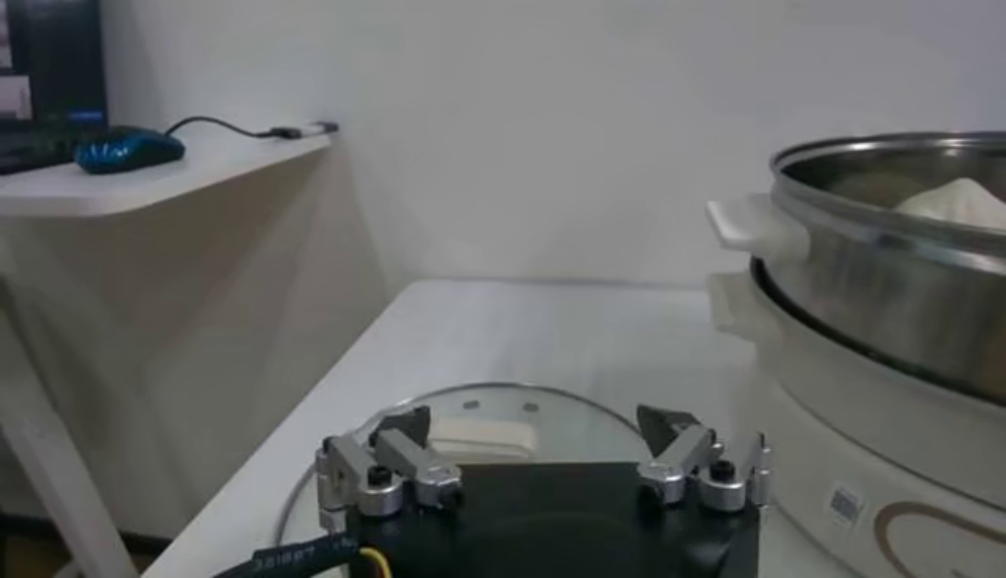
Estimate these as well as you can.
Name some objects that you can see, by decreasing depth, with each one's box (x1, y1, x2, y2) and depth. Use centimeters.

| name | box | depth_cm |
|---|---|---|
| blue computer mouse | [75, 127, 185, 174] | 46.3 |
| white cloth | [894, 177, 1006, 232] | 34.3 |
| white electric cooker | [709, 261, 1006, 578] | 26.3 |
| metal steamer pot | [707, 132, 1006, 405] | 22.6 |

